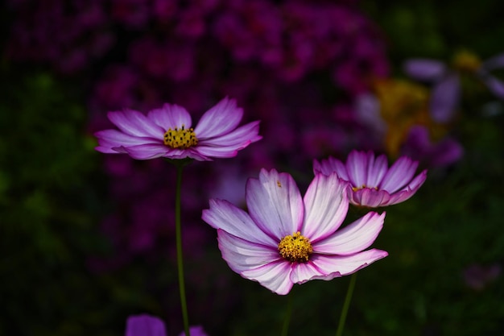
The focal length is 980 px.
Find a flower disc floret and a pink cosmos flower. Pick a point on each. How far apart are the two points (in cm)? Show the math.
Flower disc floret: at (180, 138), depth ≈ 42.8 cm
Pink cosmos flower: at (294, 232), depth ≈ 40.4 cm
Difference in the image plane ≈ 6.3 cm
Depth difference = 42.8 − 40.4 = 2.4 cm
Distance = √(difference in the image plane² + depth difference²) = √(6.3² + 2.4²) = 6.7 cm
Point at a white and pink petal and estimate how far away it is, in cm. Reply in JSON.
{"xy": [345, 262], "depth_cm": 38.1}
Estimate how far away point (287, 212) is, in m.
0.407
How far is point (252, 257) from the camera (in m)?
0.387
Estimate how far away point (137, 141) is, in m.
0.432
